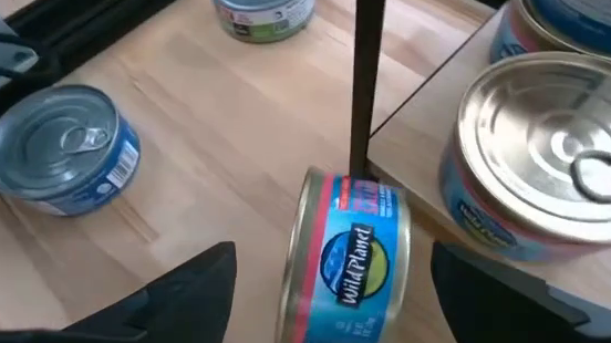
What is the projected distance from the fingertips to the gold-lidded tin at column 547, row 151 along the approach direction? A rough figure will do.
4 cm
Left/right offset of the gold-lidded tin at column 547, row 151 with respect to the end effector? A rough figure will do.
right: 8 cm
